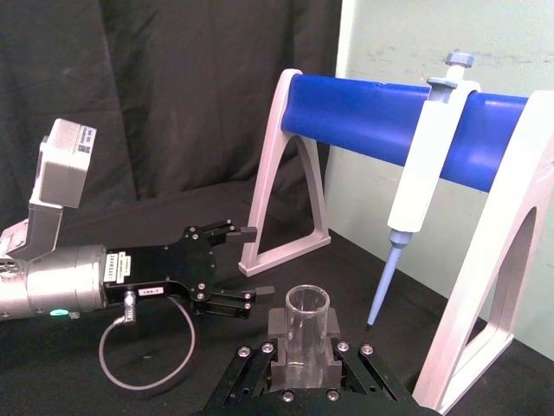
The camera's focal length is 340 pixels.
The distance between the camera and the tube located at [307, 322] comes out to 138 mm.
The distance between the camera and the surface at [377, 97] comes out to 322 mm.
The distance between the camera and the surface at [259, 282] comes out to 488 mm.
